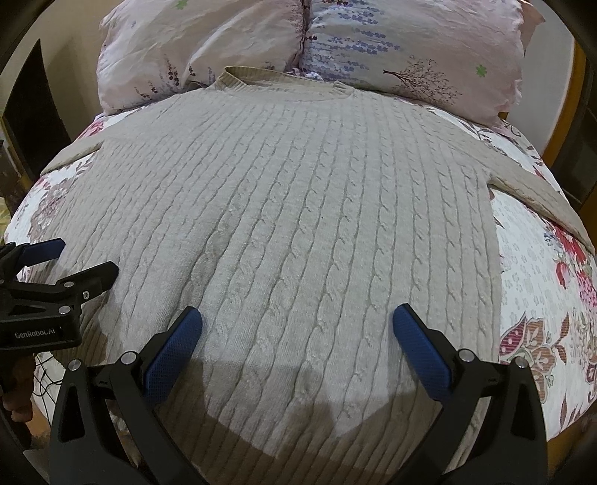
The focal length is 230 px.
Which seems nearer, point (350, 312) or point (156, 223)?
point (350, 312)

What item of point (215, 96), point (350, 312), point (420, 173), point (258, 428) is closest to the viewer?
point (258, 428)

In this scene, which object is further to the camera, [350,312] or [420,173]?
[420,173]

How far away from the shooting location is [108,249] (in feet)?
0.388

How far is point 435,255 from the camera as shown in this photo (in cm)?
12.3

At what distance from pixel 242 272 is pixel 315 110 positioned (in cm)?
20.3

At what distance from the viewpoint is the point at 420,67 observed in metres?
0.245

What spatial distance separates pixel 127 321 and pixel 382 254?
0.148m

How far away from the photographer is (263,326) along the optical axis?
10.1 centimetres

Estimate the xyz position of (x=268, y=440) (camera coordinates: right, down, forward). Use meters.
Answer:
(-0.012, 0.083, 0.071)

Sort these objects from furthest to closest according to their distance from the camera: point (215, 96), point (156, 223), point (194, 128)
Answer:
1. point (215, 96)
2. point (194, 128)
3. point (156, 223)

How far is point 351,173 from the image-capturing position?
0.532ft

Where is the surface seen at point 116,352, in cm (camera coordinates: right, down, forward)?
(-9.8, 5.8, 8.5)

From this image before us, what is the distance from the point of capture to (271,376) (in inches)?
3.51

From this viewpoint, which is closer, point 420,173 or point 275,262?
point 275,262

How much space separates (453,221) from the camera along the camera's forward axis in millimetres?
137

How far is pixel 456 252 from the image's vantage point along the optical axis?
0.123 metres

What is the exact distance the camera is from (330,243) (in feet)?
0.418

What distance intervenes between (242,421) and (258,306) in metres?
0.056

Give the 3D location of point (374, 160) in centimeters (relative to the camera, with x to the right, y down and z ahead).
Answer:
(6.3, -6.9, 17.2)

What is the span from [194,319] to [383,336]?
9.0cm

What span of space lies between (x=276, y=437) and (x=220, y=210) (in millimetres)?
129

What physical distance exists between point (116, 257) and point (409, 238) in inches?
7.41
